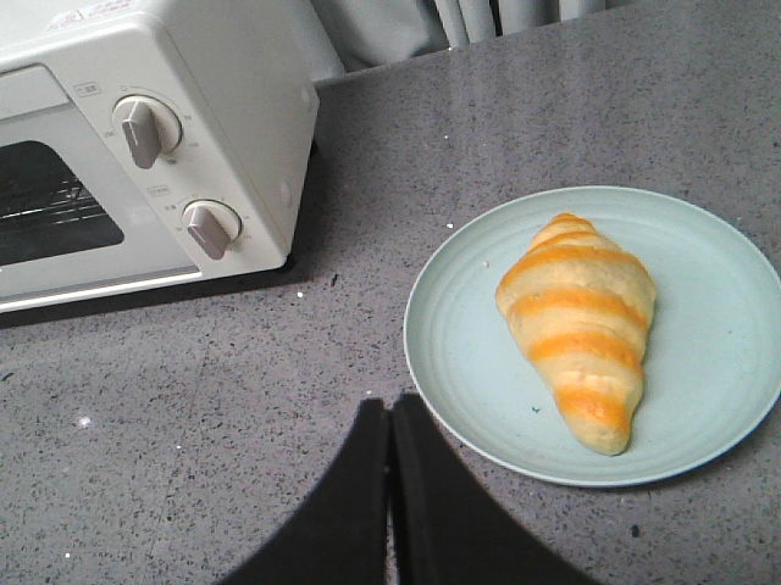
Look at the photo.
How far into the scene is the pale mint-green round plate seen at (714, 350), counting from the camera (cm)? 31.8 cm
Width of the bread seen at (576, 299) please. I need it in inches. 3.0 in
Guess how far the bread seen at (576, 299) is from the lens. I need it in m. 0.310 m
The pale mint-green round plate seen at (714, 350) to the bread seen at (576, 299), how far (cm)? 8.0 cm
